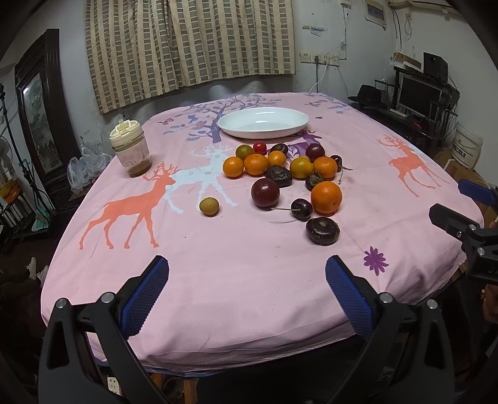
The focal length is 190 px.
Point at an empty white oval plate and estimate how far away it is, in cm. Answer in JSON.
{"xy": [263, 122], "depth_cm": 54.5}
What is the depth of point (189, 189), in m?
0.329
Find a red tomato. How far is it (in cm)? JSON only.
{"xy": [260, 147], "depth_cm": 39.1}
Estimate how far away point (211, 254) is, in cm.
22.5
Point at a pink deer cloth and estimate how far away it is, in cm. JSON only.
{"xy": [217, 264], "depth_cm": 21.4}
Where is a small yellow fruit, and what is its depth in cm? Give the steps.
Position in the image: (209, 205)
Edges: (199, 206), (219, 206)
Apparent size = 219 - 199 = 20 px
Physical size ≈ 3.0 cm
Distance = focal length · physical size / apparent size = 190 · 3.0 / 20 = 28.5 cm
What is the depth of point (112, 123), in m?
1.126
